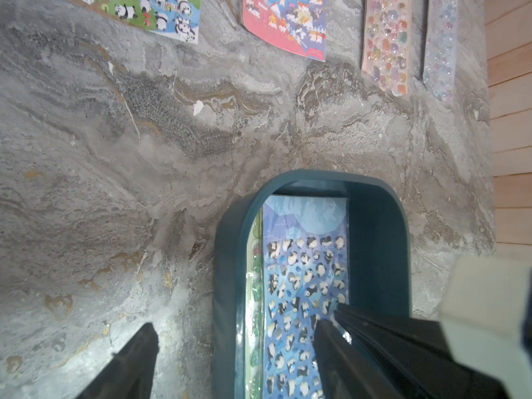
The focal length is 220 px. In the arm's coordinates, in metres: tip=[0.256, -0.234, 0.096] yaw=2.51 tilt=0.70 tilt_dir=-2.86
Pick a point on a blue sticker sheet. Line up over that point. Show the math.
Blue sticker sheet: pixel (305, 222)
Going straight down, the gripper lands at: (186, 282)
Error right in the picture ≈ 0.100 m
Error up in the picture ≈ 0.042 m
Picture right, in the arm's axes = (cos(yaw), sin(yaw)) = (cos(2.51), sin(2.51)) = (-0.807, 0.590)
Picture up, in the arm's axes = (-sin(yaw), cos(yaw)) = (-0.590, -0.807)
Move = error right × picture right + error up × picture up = 0.100 × (-0.807, 0.590) + 0.042 × (-0.590, -0.807) = (-0.105, 0.025) m
New position = tip + move = (0.256, -0.234) + (-0.105, 0.025) = (0.151, -0.209) m
Length of the move = √((-0.105)² + 0.025²) = 0.108 m
Lined up before moving (within 0.02 m)? 0.108 ≥ 0.02, so no
